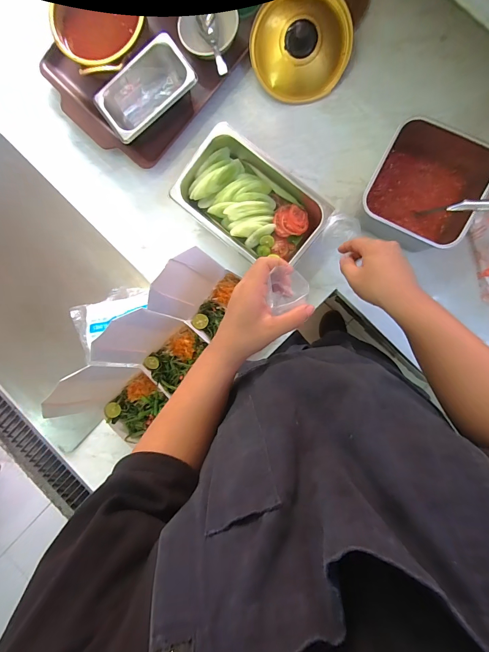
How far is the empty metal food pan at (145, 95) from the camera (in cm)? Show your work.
Endpoints: (107, 122), (183, 54)
True size ~ 19.1 cm
Apparent size = sqrt((183 - 107)**2 + (122 - 54)**2) = 102 px
Focal length ~ 310 px
Depth = focal length * true size / apparent size = 310 * 19.1 / 102 = 58.0 cm
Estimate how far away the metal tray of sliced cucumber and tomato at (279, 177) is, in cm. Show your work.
Endpoints: (192, 157), (308, 248)
True size ~ 26.9 cm
Apparent size = sqrt((308 - 192)**2 + (248 - 157)**2) = 147 px
Depth = focal length * true size / apparent size = 310 * 26.9 / 147 = 56.7 cm
